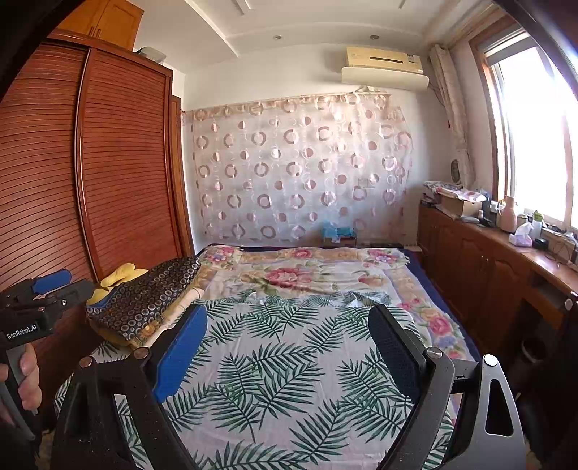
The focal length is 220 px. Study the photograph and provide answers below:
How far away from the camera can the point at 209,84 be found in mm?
1863

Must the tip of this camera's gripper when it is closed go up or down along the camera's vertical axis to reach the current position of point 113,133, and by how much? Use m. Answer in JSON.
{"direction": "up", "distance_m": 0.580}

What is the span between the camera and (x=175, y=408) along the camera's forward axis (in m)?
0.244

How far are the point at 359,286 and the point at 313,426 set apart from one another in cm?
90.9

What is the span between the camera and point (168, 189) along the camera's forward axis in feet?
4.144

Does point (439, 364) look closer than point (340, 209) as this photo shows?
Yes

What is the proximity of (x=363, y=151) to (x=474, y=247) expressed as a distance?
4.292 ft

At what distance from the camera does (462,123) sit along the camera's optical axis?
134.9 cm

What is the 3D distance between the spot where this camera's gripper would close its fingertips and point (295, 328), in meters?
0.331

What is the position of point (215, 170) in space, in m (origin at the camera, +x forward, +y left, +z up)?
(2.140, 0.754, 0.787)

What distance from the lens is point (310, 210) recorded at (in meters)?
2.175

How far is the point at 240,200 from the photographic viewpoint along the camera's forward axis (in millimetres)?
2216

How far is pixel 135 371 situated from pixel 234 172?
7.448ft

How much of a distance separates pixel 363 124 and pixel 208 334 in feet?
6.990

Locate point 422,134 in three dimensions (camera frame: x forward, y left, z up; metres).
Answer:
(1.759, -1.334, 1.126)

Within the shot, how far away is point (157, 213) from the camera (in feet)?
3.865

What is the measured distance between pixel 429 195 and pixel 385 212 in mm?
488

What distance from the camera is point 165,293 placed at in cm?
43.6

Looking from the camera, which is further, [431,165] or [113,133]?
[431,165]

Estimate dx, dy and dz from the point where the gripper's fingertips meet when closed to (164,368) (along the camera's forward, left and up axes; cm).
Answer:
(-6.1, 4.9, -1.0)

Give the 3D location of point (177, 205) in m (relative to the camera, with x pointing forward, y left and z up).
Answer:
(1.353, 0.733, 0.276)

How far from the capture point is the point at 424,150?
1808 mm

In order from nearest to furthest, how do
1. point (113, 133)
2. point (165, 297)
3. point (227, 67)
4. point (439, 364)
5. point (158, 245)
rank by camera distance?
point (439, 364) → point (165, 297) → point (113, 133) → point (158, 245) → point (227, 67)

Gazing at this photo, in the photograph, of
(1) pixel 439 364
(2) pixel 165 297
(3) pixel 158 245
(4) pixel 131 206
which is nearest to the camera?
(1) pixel 439 364

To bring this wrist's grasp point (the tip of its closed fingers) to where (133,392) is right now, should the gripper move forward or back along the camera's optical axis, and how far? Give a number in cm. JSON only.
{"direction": "back", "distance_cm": 7.8}

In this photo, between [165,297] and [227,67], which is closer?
[165,297]

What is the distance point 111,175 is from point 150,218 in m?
0.375
